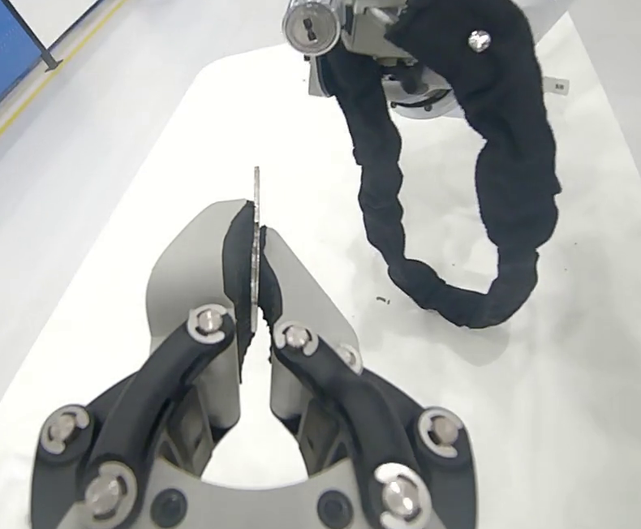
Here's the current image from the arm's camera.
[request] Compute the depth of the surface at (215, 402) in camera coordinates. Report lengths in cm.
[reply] Around 8.9 centimetres.
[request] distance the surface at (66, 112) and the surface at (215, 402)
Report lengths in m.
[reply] Around 2.933 metres.
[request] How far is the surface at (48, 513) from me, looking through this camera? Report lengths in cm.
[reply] Around 5.7 centimetres.
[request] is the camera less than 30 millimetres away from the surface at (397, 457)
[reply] No.
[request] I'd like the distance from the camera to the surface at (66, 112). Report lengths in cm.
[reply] Around 227.5 centimetres.
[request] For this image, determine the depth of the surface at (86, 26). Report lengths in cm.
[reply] Around 318.7 centimetres.
